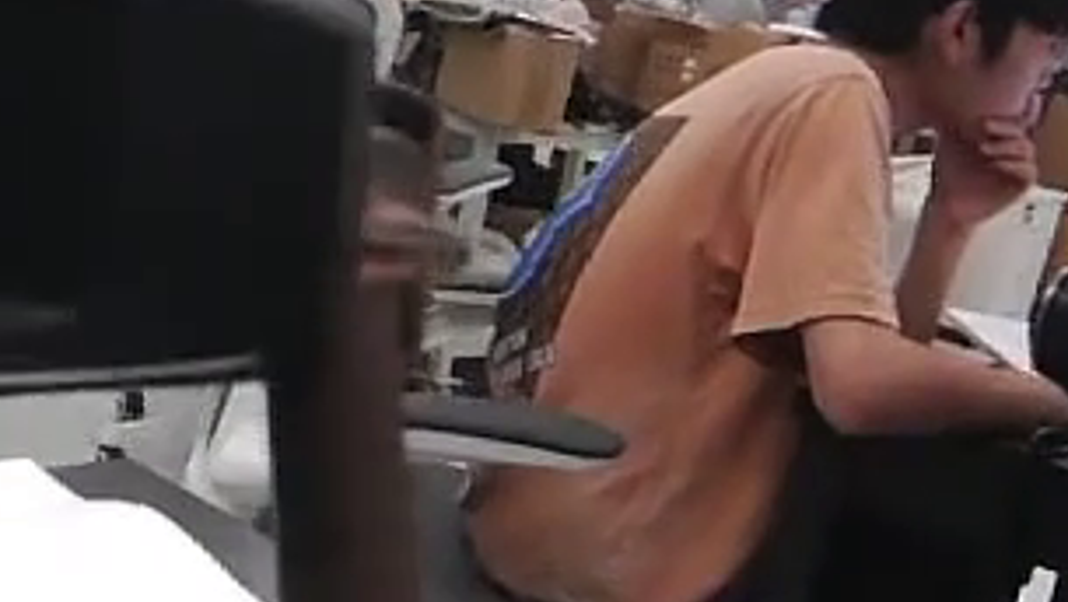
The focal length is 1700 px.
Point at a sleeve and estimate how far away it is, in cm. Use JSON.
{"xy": [810, 250], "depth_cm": 148.5}
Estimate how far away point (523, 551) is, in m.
1.726
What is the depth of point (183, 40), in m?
0.100
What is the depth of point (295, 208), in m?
0.101
